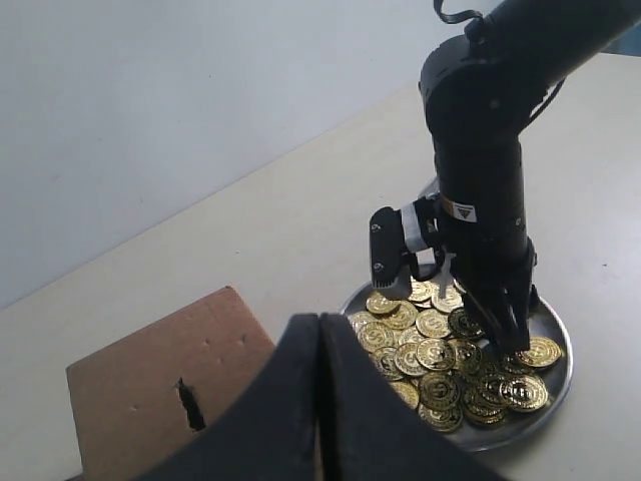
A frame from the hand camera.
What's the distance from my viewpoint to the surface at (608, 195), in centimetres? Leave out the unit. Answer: 56.9
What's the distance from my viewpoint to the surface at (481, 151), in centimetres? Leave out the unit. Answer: 30.5
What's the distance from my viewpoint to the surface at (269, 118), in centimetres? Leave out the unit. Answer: 76.3
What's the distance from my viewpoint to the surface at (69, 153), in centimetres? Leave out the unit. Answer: 59.7
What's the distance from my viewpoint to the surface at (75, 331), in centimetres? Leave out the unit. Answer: 55.1
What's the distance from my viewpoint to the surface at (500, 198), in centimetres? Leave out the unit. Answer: 32.6
